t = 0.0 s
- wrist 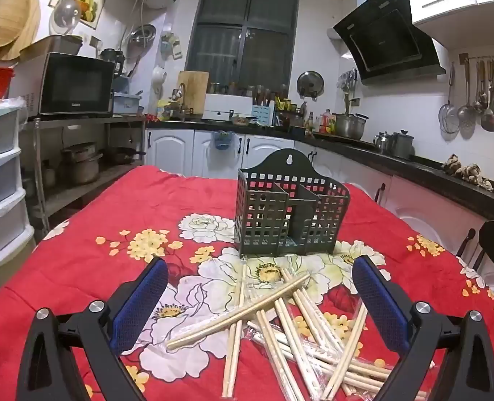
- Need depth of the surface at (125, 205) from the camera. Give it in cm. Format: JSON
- {"value_cm": 44.3}
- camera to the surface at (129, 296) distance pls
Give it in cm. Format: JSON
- {"value_cm": 7.5}
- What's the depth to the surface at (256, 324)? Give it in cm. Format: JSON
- {"value_cm": 21.0}
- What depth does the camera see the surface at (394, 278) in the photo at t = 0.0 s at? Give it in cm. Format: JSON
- {"value_cm": 28.8}
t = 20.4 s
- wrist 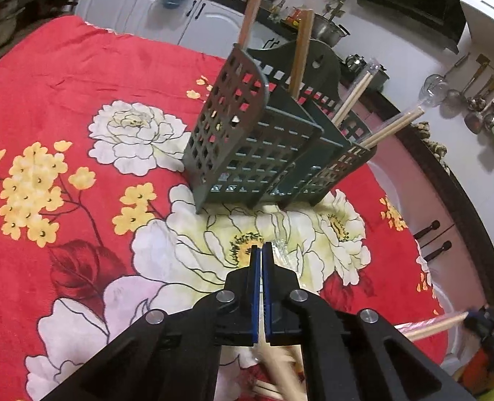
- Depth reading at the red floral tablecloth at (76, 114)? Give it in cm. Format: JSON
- {"value_cm": 16.5}
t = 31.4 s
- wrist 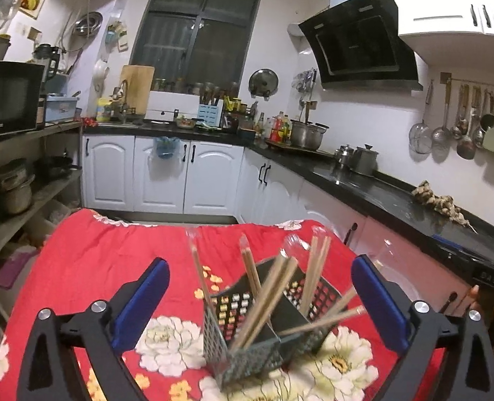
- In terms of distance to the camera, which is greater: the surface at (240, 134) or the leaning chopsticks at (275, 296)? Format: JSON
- {"value": "surface at (240, 134)"}
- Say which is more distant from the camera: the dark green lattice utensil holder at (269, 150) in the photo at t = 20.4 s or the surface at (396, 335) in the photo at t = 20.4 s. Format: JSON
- {"value": "dark green lattice utensil holder at (269, 150) in the photo at t = 20.4 s"}
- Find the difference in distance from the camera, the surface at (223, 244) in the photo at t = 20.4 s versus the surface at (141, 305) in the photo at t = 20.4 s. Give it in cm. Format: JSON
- {"value_cm": 5.9}
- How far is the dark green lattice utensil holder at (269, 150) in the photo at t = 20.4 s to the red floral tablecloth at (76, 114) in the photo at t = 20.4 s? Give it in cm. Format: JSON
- {"value_cm": 19.6}
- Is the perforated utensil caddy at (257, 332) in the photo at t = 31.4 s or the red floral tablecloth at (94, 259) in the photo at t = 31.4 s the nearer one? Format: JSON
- {"value": "perforated utensil caddy"}
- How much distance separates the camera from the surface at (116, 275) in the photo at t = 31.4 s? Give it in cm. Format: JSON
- {"value_cm": 35.7}
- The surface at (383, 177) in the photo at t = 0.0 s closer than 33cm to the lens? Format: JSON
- {"value": false}
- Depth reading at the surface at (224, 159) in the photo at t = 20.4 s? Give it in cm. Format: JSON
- {"value_cm": 15.2}
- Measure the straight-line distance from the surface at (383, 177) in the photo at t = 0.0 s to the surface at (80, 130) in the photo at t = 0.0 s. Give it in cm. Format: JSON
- {"value_cm": 181.9}
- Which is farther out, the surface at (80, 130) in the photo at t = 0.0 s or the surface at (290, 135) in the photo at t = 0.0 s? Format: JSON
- {"value": "surface at (290, 135) in the photo at t = 0.0 s"}
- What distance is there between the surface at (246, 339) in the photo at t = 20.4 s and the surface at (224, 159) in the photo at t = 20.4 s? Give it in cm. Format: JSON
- {"value_cm": 11.7}
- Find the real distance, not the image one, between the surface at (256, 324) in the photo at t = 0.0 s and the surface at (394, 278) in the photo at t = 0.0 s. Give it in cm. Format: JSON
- {"value_cm": 24.2}
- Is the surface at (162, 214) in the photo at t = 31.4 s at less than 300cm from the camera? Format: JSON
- {"value": true}
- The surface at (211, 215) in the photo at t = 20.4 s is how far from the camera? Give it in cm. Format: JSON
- {"value_cm": 18.7}
